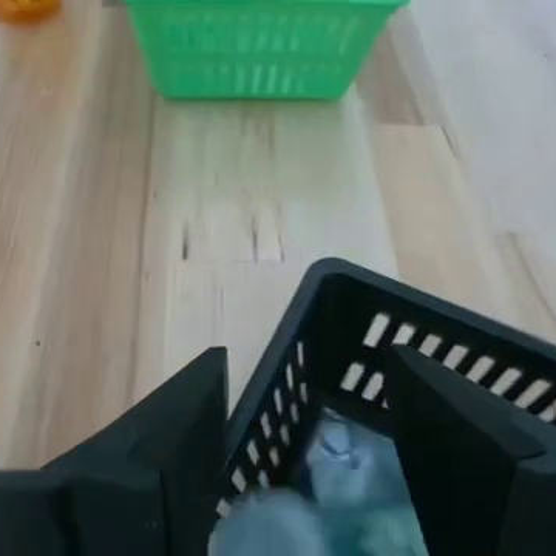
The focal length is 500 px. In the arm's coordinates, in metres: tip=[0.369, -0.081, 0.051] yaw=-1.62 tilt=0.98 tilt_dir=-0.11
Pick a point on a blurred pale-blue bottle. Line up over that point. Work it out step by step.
Blurred pale-blue bottle: pixel (320, 479)
Going straight down, the gripper lands at: (287, 415)
Error right in the image ≈ 0.014 m
Error up in the image ≈ -0.010 m
Image right, in the arm's axes = (cos(yaw), sin(yaw)) = (cos(-1.62), sin(-1.62)) = (-0.049, -0.999)
Image up, in the arm's axes = (-sin(yaw), cos(yaw)) = (0.999, -0.049)
Move = error right · image right + error up · image up = 0.014 · (-0.049, -0.999) + (-0.010) · (0.999, -0.049) = (-0.011, -0.013) m
Goal = tip + move = (0.369, -0.081) + (-0.011, -0.013) = (0.358, -0.094) m
Distance to move = √((-0.011)² + (-0.013)²) = 0.017 m
Lined up before the move (within 0.02 m)? 0.017 < 0.02, so yes
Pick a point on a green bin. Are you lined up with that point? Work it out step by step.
Green bin: pixel (258, 45)
Going straight down, the gripper lands at: (287, 415)
Error right in the image ≈ -0.009 m
Error up in the image ≈ 0.150 m
Image right, in the arm's axes = (cos(yaw), sin(yaw)) = (cos(-1.62), sin(-1.62)) = (-0.049, -0.999)
Image up, in the arm's axes = (-sin(yaw), cos(yaw)) = (0.999, -0.049)
Move = error right · image right + error up · image up = -0.009 · (-0.049, -0.999) + 0.150 · (0.999, -0.049) = (0.150, 0.002) m
Goal = tip + move = (0.369, -0.081) + (0.150, 0.002) = (0.519, -0.079) m
Distance to move = √(0.150² + 0.002²) = 0.150 m
Lined up (within 0.02 m)? 0.150 ≥ 0.02, so no
